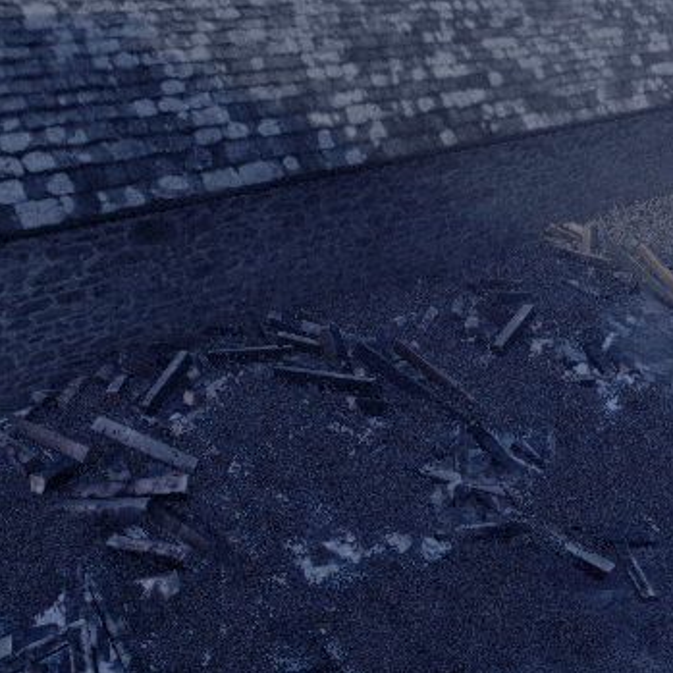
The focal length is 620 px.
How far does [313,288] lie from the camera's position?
35.9ft

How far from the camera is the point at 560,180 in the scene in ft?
46.0

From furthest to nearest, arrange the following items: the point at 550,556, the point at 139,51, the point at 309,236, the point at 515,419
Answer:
1. the point at 309,236
2. the point at 515,419
3. the point at 139,51
4. the point at 550,556

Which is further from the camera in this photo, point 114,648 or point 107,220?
point 107,220

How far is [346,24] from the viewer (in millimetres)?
10497

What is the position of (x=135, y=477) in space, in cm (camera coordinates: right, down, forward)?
(-260, 183, 759)

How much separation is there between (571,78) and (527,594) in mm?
10506

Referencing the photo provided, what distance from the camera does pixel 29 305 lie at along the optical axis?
775cm

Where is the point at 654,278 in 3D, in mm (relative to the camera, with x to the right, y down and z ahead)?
(6728, -1159, 14161)

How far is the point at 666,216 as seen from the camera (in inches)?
640

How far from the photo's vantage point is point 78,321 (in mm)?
8316

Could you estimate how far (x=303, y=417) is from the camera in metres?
8.72

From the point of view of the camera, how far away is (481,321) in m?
11.4

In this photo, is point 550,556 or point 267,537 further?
point 550,556

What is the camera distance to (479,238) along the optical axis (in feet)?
43.5

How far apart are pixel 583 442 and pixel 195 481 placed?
17.7ft

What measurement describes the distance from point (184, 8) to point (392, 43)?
365cm

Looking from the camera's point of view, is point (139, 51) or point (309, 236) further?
point (309, 236)

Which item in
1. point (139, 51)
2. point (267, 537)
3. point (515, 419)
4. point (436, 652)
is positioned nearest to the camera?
point (436, 652)

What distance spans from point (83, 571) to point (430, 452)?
4.79 metres

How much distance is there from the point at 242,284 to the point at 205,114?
2545 millimetres

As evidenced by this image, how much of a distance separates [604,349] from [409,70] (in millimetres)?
5825

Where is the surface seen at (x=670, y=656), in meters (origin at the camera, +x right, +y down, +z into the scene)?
(3.47, 3.39, 6.62)
